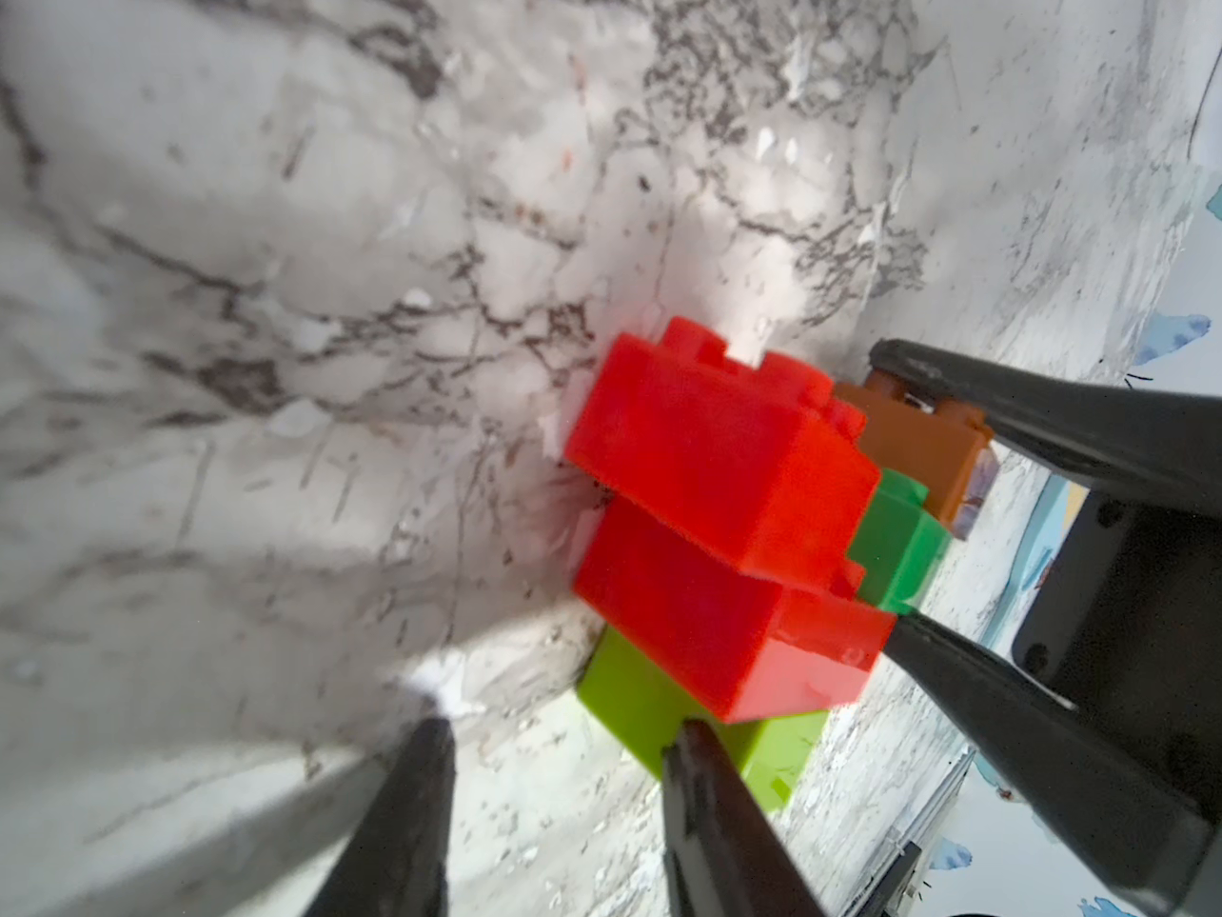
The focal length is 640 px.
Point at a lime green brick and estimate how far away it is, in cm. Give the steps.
Position in the image: (632, 692)
Opposite edges: (580, 682), (803, 768)
Apparent size = √((803 - 580)² + (768 - 682)²) = 239 px
True size ≈ 3.9 cm
Depth = focal length · true size / apparent size = 640 · 3.9 / 239 = 10.4 cm
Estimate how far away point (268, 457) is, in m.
0.07
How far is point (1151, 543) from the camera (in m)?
0.14
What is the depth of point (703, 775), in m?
0.08
